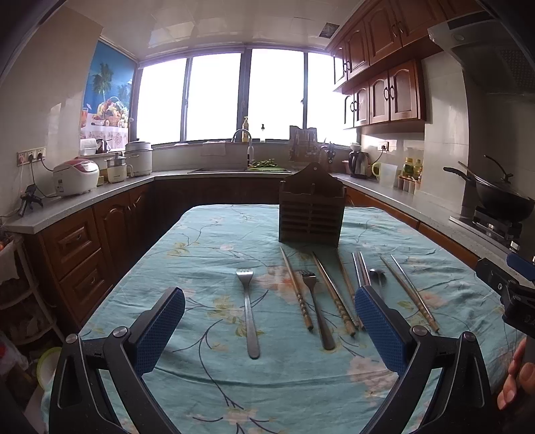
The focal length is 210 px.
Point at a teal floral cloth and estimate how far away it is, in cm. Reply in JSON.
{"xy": [207, 254], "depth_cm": 41.4}
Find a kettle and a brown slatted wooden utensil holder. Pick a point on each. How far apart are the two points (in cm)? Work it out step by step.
Kettle: at (358, 164), depth ≈ 163.4 cm
Brown slatted wooden utensil holder: at (312, 209), depth ≈ 44.6 cm
Difference across the image ≈ 86.4 cm
Depth difference = 163.4 − 44.6 = 118.8 cm
Total distance = √(difference across the image² + depth difference²) = √(86.4² + 118.8²) = 146.9 cm
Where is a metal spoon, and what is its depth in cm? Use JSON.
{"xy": [377, 276], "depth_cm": 34.5}
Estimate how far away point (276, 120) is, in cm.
207.9
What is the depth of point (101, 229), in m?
0.838
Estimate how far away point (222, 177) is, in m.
1.450
